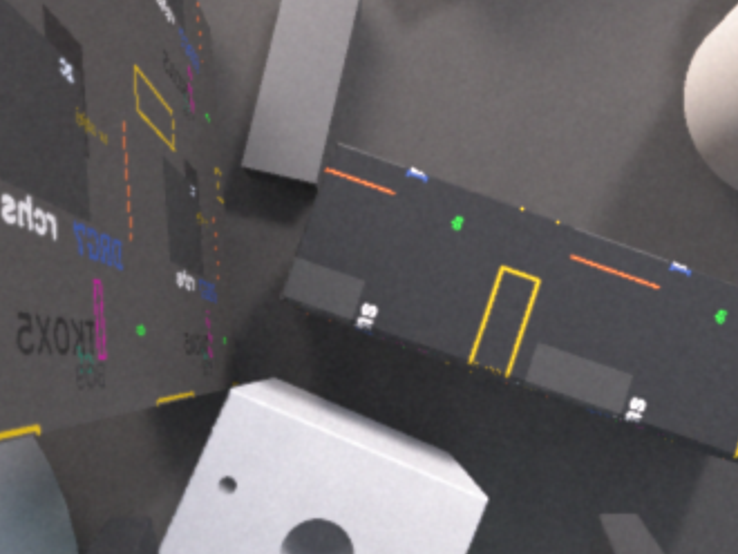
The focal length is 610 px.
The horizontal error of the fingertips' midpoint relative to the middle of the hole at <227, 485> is 3.4 cm.
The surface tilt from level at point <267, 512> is 0 deg.
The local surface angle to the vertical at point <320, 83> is 90 deg.
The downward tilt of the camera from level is 83 deg.
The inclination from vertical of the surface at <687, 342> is 90 deg.
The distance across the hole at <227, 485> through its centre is 0.4 cm.
